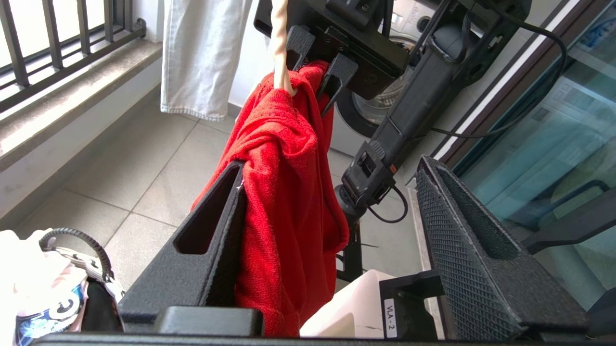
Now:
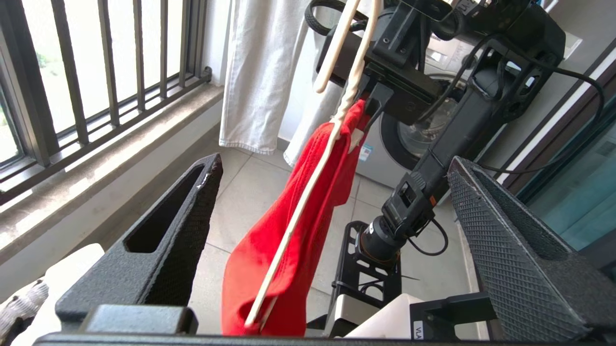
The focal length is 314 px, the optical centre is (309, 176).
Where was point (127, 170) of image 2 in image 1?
[46, 141]
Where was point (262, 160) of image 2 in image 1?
[211, 127]
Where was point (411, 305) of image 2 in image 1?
[380, 283]
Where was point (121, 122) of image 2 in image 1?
[31, 82]
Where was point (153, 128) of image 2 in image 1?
[77, 90]
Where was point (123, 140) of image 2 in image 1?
[37, 103]
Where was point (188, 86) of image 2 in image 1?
[118, 40]
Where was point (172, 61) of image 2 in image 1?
[92, 10]
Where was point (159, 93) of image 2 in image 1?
[79, 48]
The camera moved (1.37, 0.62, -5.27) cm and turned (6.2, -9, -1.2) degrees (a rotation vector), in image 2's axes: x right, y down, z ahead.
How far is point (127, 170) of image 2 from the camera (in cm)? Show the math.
Match in image 1: (46, 141)
Lens distortion: small
Corrected for the turn = (46, 141) rotated by (-6.2, 9, 1.2) degrees = (122, 173)
Disparity in x = 122 - 127 = -5 px, too small to triangulate
Depth: about 104.1 cm
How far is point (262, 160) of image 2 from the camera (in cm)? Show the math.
Match in image 1: (211, 127)
Lens distortion: small
Corrected for the turn = (211, 127) rotated by (-6.2, 9, 1.2) degrees = (264, 161)
Disparity in x = 264 - 262 = 2 px, too small to triangulate
Depth: about 168.7 cm
